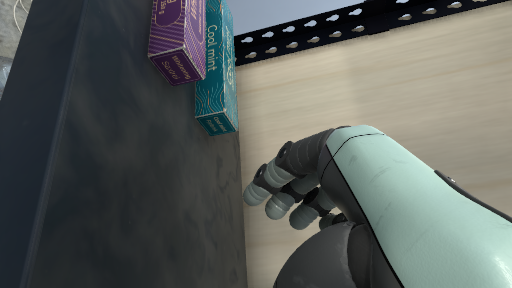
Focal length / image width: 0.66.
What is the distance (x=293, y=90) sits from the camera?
582 millimetres

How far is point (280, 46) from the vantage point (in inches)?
24.60

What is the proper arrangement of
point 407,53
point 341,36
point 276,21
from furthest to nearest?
point 276,21
point 341,36
point 407,53

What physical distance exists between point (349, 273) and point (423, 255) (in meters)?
0.02

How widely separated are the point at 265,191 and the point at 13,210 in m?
0.13

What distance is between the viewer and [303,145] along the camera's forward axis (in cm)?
16.3

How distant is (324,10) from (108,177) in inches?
83.01

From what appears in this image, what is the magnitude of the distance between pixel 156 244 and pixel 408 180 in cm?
21.1

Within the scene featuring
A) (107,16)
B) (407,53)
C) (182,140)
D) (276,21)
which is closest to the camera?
(107,16)

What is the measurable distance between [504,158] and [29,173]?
52.1 cm

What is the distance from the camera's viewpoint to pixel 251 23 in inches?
86.67

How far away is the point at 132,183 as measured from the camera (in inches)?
9.55

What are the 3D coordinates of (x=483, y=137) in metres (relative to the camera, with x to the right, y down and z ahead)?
(0.312, -0.009, 0.466)

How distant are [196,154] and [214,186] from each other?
55 millimetres

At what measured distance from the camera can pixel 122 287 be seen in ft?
0.69

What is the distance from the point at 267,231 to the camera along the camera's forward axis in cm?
49.1

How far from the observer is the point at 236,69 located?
0.64 m

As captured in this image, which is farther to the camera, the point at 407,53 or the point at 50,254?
the point at 407,53

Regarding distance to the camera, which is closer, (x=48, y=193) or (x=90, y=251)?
(x=48, y=193)

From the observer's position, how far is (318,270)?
0.10 metres

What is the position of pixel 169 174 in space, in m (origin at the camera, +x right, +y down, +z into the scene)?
(-0.076, 0.027, 0.300)

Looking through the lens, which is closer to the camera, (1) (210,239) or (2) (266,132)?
(1) (210,239)

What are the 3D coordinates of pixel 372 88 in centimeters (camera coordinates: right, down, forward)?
(18.6, -8.9, 54.3)
